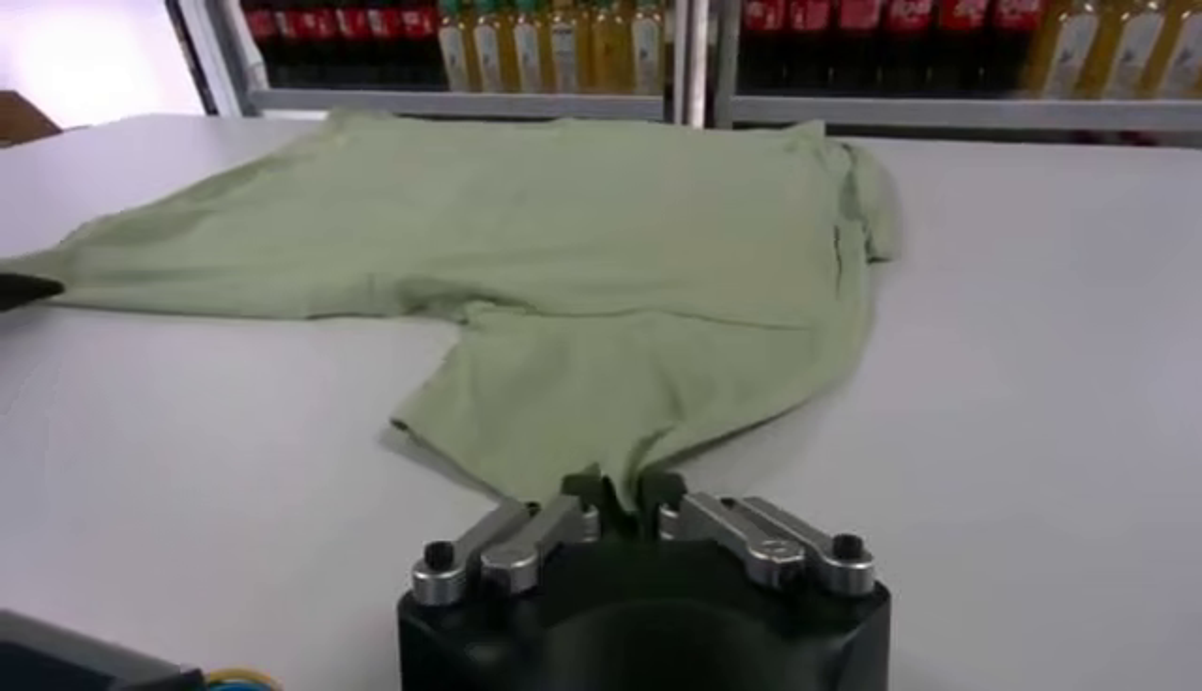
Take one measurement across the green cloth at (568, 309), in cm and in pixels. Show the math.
Actual size ≈ 50.0 cm
Edge pixels: (60, 297), (867, 317)
Size in the image = √((867 − 60)² + (317 − 297)²) = 807 px
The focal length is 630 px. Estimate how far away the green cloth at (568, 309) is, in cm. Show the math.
Depth = focal length × actual size ÷ size in the image = 630 × 50.0 ÷ 807 = 39.0 cm
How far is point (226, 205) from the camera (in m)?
0.525
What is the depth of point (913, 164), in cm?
53.5
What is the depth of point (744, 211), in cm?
45.9
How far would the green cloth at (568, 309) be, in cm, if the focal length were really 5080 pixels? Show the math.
Depth = focal length × actual size ÷ size in the image = 5080 × 50.0 ÷ 807 = 314.7 cm
